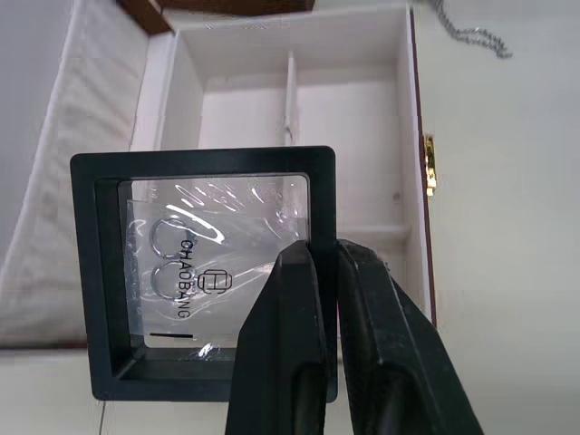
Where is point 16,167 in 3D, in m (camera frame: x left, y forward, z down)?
(0.133, 0.173, -0.024)

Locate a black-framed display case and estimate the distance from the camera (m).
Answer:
(204,272), 0.109 m

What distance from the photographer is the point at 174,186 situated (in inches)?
4.23

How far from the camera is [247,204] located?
4.26 inches

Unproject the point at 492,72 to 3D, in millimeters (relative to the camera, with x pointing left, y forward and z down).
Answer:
(-153, 269, -110)

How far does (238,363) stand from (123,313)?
6.3 centimetres

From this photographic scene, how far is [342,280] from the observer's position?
0.288 feet

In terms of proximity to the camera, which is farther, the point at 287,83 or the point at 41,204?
the point at 287,83

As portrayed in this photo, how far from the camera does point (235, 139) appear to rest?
279mm

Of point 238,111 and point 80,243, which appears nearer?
point 80,243

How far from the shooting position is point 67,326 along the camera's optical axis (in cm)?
18.5

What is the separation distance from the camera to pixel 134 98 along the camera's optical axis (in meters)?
0.246

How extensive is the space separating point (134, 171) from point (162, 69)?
197 millimetres

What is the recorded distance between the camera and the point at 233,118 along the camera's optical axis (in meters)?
0.285

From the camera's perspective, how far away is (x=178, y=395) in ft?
0.336

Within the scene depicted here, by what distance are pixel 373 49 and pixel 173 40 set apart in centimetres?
14.8

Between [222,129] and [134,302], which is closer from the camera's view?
[134,302]

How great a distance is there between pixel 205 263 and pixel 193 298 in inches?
0.45
